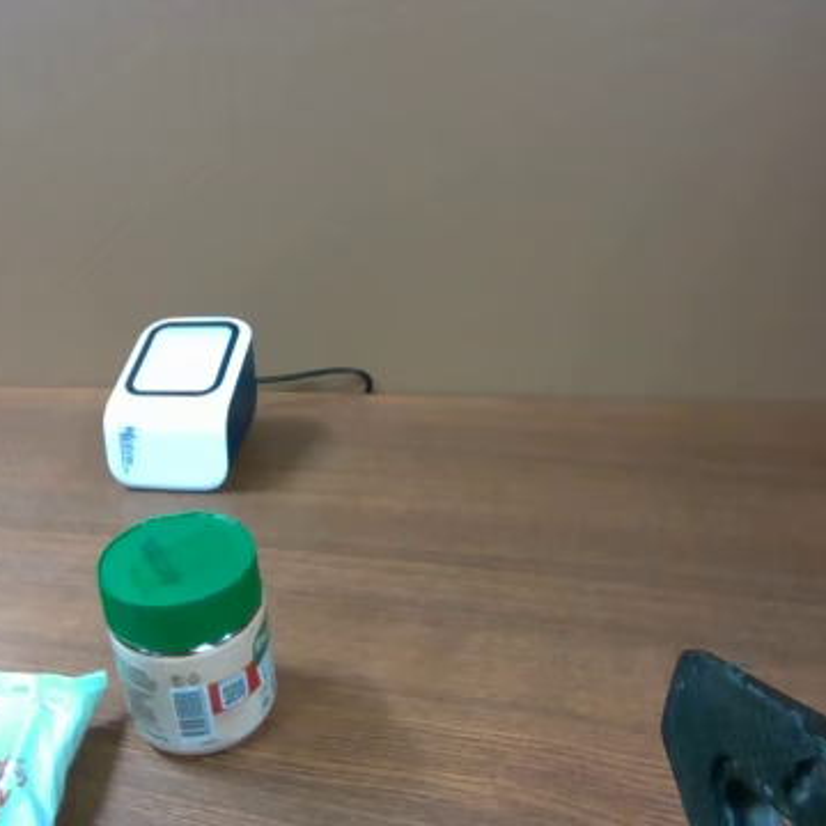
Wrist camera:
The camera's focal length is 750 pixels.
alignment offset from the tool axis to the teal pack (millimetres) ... 120 to the left, then 171 down
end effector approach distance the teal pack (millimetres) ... 155
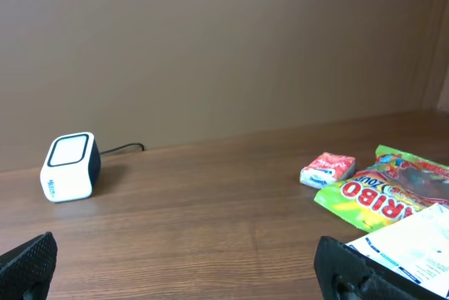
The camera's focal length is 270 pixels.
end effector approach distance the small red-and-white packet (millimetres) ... 291
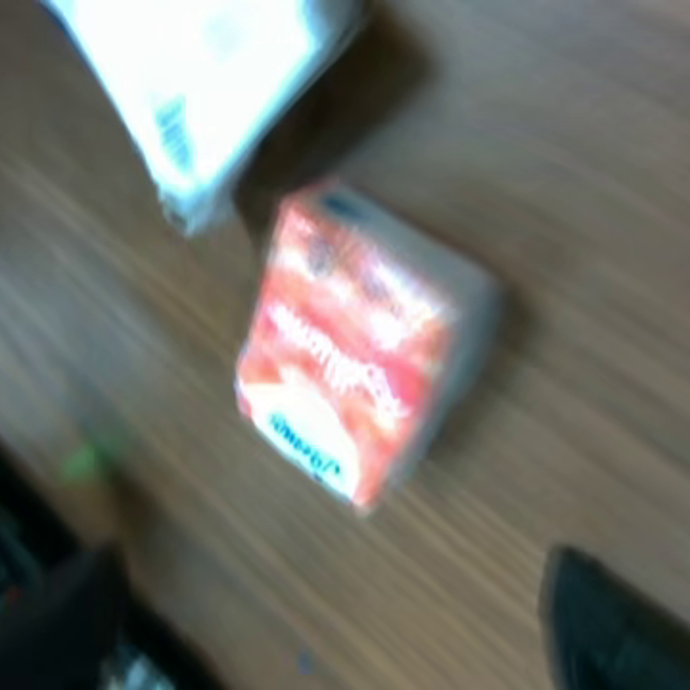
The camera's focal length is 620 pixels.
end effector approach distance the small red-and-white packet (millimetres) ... 65
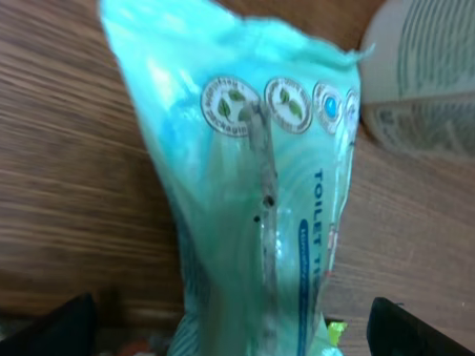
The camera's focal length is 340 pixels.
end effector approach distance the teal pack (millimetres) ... 14
